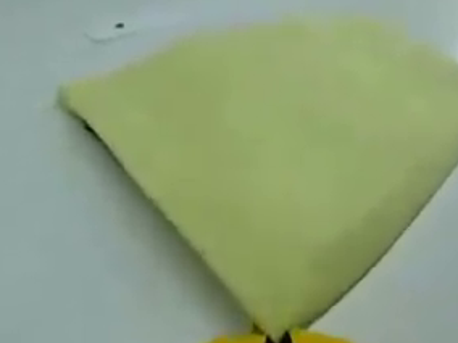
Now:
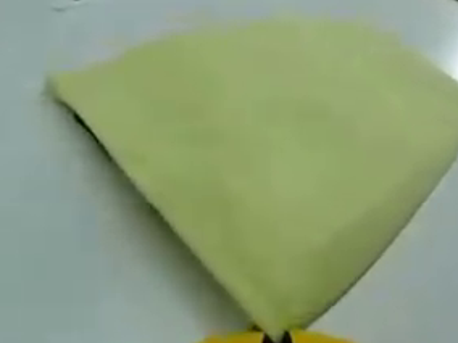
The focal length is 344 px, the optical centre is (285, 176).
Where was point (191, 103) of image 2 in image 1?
[280, 172]
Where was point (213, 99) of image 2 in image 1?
[304, 163]
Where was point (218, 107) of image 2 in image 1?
[312, 174]
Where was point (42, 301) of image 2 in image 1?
out of view
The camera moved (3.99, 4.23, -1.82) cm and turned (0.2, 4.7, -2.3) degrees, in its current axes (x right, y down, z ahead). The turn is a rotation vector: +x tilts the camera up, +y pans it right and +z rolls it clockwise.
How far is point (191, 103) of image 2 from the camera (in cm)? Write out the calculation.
Match in image 1: (280, 172)
Lens distortion: too large to triangulate
Estimated depth ≈ 19.9 cm
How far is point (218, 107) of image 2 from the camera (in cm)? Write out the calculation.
Match in image 1: (312, 174)
Lens distortion: small
With the camera's turn undone = (312, 174) rotated by (-0.2, -4.7, 2.3) degrees = (284, 176)
Disparity in y = 176 - 107 = 69 px
Pixels from centre = 176 - 176 = 0 px
Depth = (focal length * move down - pixels from centre * move ahead) / disparity = (344 * 4.23 - 0 * (-1.82)) / 69 = (1455.12 - 0) / 69 = 1455.12 / 69 = 21.1 cm
